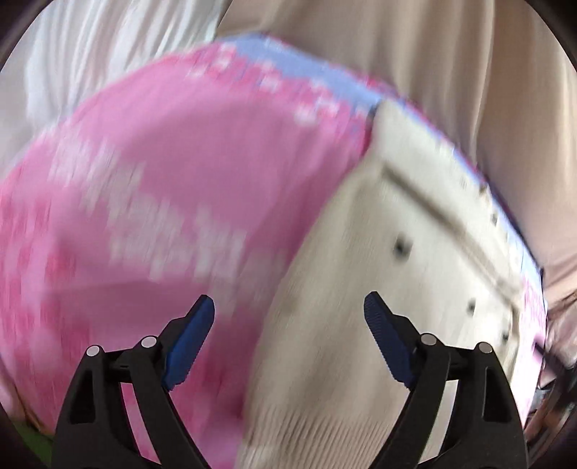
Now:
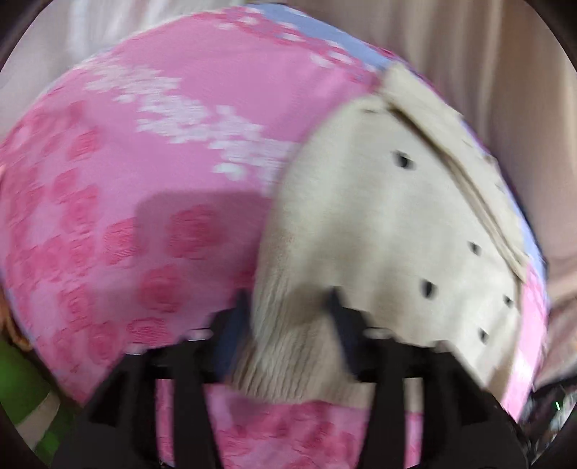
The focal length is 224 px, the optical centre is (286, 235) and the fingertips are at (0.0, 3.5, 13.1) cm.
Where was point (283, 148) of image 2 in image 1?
[273, 261]
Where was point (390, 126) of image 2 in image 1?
[385, 202]
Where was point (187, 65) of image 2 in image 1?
[156, 140]
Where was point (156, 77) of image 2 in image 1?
[123, 161]
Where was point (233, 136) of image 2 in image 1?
[216, 251]
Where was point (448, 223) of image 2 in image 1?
[445, 297]
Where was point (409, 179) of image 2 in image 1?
[408, 268]
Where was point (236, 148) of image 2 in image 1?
[222, 267]
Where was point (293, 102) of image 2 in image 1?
[279, 187]
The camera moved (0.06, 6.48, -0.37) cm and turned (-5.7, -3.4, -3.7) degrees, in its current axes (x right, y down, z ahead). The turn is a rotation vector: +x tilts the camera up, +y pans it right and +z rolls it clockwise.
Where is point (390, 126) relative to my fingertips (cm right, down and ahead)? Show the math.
In image 1: (385, 202)
Lens distortion: too large to triangulate
Depth by eye: about 20.0 cm
Right of the camera: about 11.2 cm
Down from the camera: about -11.7 cm
Offset = (right, down, depth) - fingertips = (11.2, -11.7, 20.0) - (0.0, 3.5, 13.1) = (11.2, -15.2, 6.9) cm
Would the fingertips close on that exact spot? no
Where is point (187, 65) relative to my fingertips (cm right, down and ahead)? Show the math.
In image 1: (156, 140)
Lens distortion: too large to triangulate
Depth by eye: about 15.6 cm
Right of the camera: about -9.8 cm
Down from the camera: about -17.0 cm
Offset = (right, down, depth) - fingertips = (-9.8, -17.0, 15.6) - (0.0, 3.5, 13.1) = (-9.8, -20.5, 2.5) cm
Would the fingertips close on that exact spot? no
